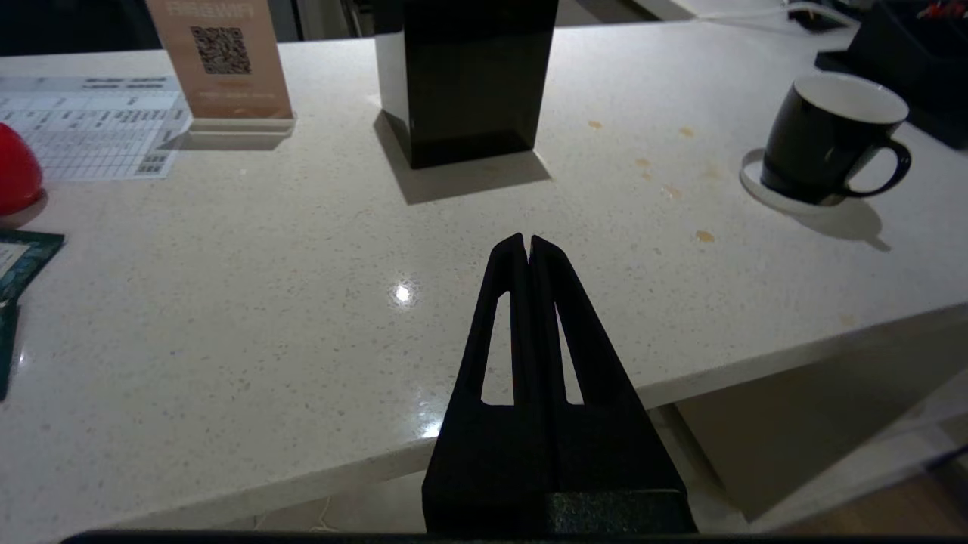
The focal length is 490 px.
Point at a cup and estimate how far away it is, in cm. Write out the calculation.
Pixel: (842, 114)
Edge pixels: (823, 204), (861, 79)
Size in pixels = √((861 − 823)² + (204 − 79)²) = 131 px
Actual size ≈ 11.5 cm
Depth = focal length × actual size ÷ size in pixels = 490 × 11.5 ÷ 131 = 43.0 cm
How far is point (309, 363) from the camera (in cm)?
32.1
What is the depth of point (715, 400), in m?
1.119
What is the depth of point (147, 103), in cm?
51.2
